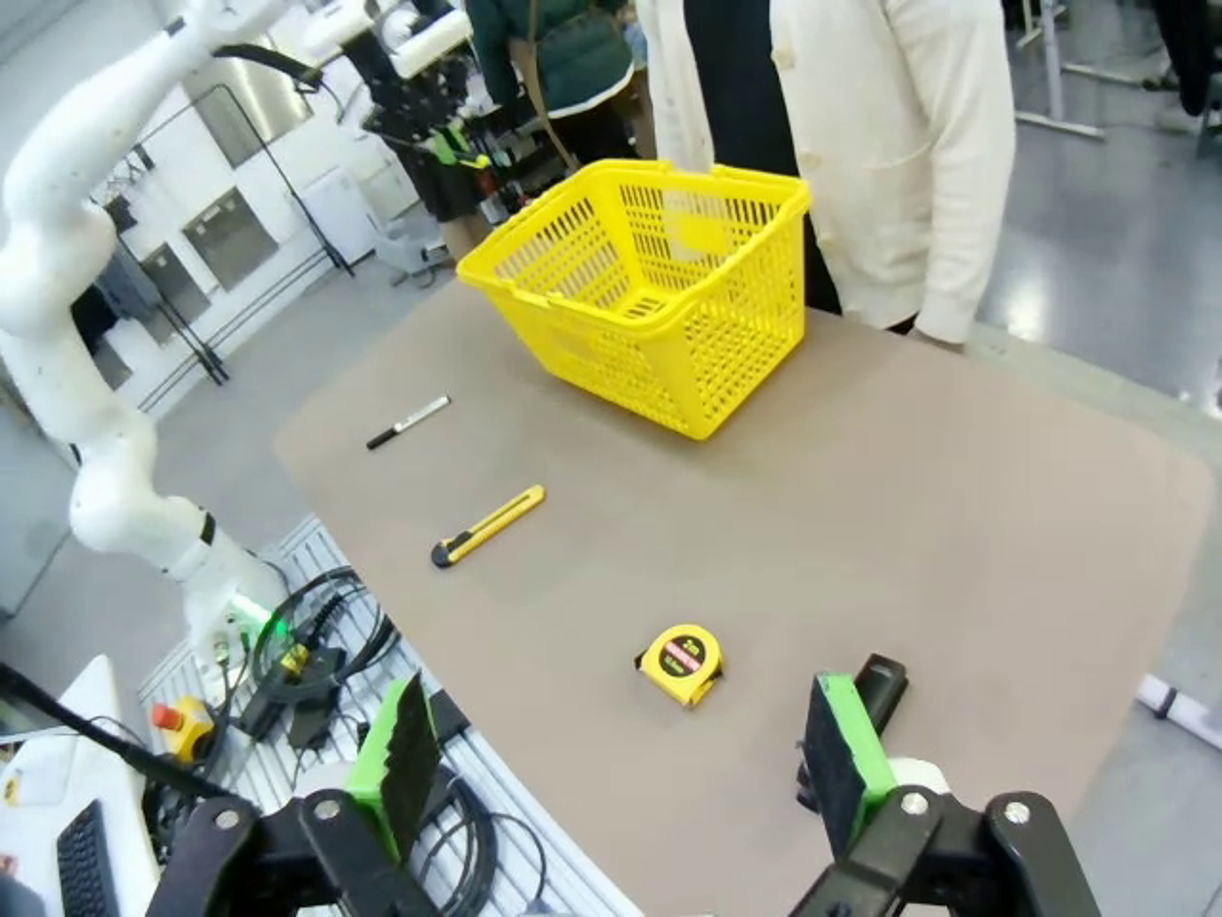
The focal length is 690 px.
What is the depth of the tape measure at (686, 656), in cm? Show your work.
Actual size ≈ 5.7 cm
Edge pixels: (662, 686), (707, 631)
Size in pixels = √((707 - 662)² + (686 - 631)²) = 71 px
Depth = focal length × actual size / size in pixels = 690 × 5.7 / 71 = 55.4 cm
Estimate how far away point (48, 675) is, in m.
2.555
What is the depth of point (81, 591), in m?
2.927
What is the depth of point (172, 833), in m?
0.756
